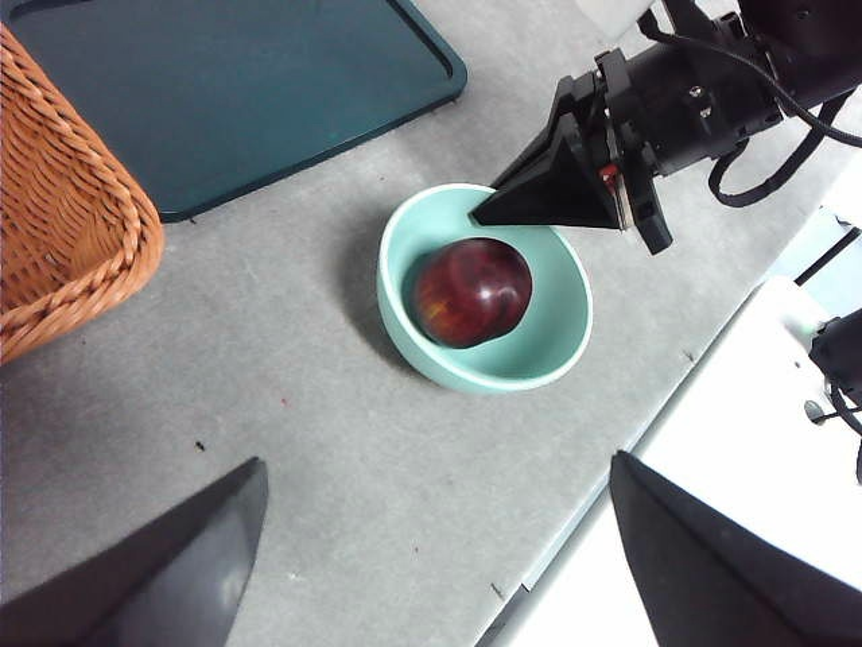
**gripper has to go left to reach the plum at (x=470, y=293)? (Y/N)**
N

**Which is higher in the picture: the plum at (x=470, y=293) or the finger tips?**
The plum at (x=470, y=293).

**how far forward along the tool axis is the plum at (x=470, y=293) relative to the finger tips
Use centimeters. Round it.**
19 centimeters.

